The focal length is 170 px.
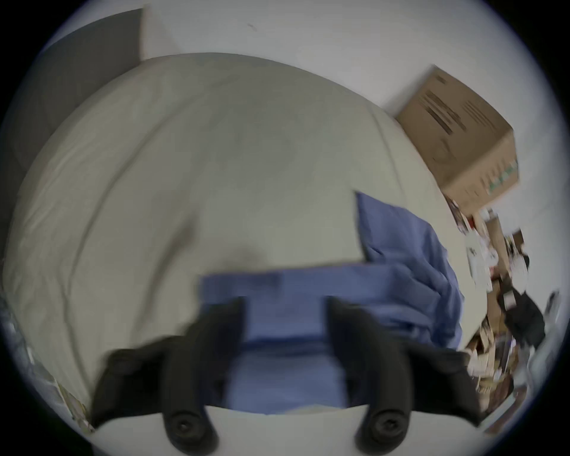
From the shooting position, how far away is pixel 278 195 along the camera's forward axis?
0.203m

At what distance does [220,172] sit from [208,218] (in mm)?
65

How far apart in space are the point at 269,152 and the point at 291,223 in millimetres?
116

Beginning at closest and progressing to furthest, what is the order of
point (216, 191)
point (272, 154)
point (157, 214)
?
point (157, 214), point (216, 191), point (272, 154)

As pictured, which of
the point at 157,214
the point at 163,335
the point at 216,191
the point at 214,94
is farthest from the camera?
the point at 214,94

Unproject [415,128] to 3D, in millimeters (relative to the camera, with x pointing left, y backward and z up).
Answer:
(-707, -632, 545)

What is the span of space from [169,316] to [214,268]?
0.065 m

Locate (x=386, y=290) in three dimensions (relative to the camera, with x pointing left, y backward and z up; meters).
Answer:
(-0.134, -0.190, -0.083)

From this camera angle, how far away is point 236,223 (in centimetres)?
17.2

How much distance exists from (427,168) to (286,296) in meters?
0.794

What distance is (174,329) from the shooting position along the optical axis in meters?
0.111

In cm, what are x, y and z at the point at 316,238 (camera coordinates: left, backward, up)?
(-3.6, -19.6, -1.1)

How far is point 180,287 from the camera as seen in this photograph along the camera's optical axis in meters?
0.129

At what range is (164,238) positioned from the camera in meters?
0.140

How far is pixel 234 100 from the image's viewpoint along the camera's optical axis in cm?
27.0

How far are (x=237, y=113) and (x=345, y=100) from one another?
48.7 cm

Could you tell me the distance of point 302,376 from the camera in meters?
0.114

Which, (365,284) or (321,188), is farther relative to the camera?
(321,188)

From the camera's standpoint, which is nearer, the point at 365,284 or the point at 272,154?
the point at 365,284

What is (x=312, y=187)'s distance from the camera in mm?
228

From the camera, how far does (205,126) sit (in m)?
0.217

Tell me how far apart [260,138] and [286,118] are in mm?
102

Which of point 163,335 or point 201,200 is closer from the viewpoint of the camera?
point 163,335
